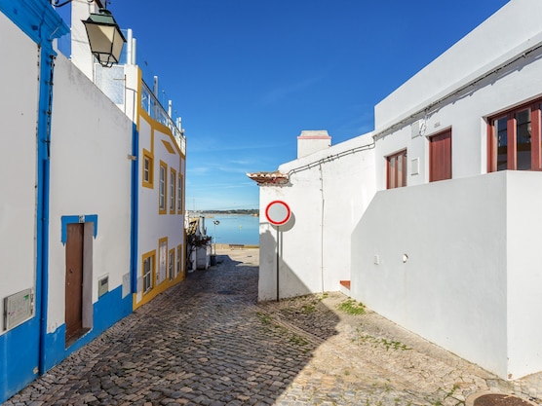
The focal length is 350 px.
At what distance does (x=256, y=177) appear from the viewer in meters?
10.2

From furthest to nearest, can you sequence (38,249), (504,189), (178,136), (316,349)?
(178,136) → (316,349) → (38,249) → (504,189)

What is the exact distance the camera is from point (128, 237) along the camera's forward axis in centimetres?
962

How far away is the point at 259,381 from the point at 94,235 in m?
4.66

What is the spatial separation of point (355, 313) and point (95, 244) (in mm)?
6092

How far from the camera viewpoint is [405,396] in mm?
4299

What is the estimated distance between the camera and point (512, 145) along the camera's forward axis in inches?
232

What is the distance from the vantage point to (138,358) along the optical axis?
6.03 metres

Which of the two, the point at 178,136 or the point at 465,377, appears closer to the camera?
the point at 465,377

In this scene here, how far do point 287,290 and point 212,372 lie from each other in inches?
209

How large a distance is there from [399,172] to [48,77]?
8.07m

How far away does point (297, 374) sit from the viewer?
5153mm

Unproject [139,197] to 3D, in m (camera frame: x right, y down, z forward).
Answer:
(-3.91, -0.17, 10.44)

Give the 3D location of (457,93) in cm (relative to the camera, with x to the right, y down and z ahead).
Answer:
(392, -229, 712)

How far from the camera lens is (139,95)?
10.2 m

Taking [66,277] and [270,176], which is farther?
[270,176]

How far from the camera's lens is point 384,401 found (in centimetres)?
420

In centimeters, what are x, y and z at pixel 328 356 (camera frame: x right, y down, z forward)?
(98, 263, 585)

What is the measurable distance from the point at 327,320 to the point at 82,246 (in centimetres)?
556

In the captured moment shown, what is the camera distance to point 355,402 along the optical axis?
166 inches

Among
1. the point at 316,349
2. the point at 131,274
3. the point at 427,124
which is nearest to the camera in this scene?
the point at 316,349

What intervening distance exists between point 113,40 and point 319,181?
21.7 ft
